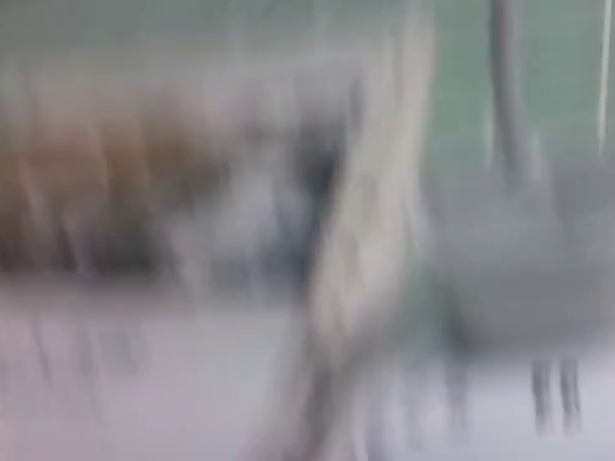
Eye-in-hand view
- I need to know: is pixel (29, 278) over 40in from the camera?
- no
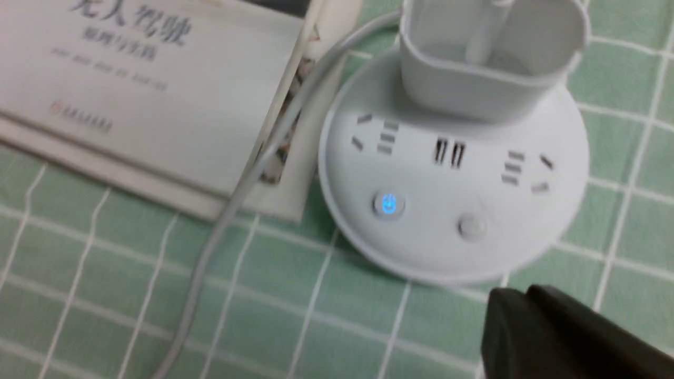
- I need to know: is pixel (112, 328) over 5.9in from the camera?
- yes
